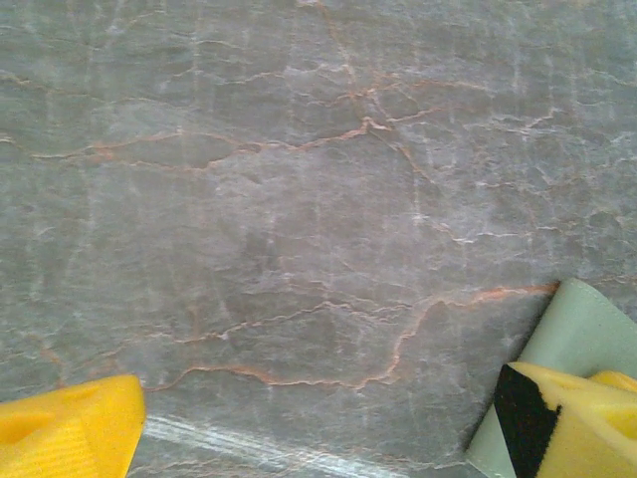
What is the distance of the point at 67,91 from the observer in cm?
17.1

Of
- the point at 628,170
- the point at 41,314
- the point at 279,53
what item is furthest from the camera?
the point at 628,170

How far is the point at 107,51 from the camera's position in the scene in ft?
0.57

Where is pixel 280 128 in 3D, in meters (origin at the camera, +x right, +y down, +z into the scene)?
(-0.016, -0.053, 0.186)

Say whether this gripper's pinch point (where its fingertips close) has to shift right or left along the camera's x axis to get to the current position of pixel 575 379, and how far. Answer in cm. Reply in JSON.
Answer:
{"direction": "right", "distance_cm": 5.3}

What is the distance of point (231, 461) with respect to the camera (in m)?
0.17

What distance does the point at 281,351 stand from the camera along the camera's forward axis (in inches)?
7.08

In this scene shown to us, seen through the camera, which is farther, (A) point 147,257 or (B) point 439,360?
(B) point 439,360

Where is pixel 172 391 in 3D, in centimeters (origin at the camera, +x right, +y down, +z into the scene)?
(-6.2, 6.7, 17.1)

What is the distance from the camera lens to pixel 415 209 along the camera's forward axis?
0.20 meters

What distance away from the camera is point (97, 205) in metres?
0.17

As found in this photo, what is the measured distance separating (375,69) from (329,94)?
28 mm

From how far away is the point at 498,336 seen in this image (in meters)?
0.20

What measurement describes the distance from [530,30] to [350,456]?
0.24m

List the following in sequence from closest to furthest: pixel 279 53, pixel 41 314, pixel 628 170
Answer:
pixel 41 314
pixel 279 53
pixel 628 170

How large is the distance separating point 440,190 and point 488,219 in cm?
3.0

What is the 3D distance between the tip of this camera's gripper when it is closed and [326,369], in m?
0.09

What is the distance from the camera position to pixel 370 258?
190 mm

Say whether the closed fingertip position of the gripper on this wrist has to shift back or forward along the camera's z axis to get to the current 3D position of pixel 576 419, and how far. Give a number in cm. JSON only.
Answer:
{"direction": "back", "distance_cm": 2.9}

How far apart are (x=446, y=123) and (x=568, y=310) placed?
0.11 metres

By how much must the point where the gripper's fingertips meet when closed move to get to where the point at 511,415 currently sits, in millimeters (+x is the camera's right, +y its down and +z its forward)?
(43, 4, -7)

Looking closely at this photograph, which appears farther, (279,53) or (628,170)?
(628,170)

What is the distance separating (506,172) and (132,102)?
187 millimetres

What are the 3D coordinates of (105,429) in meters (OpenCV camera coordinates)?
(-0.043, 0.039, 0.080)

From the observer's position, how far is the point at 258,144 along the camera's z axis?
0.18 m

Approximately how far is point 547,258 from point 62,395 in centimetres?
21.8

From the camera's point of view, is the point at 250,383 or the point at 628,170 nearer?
the point at 250,383
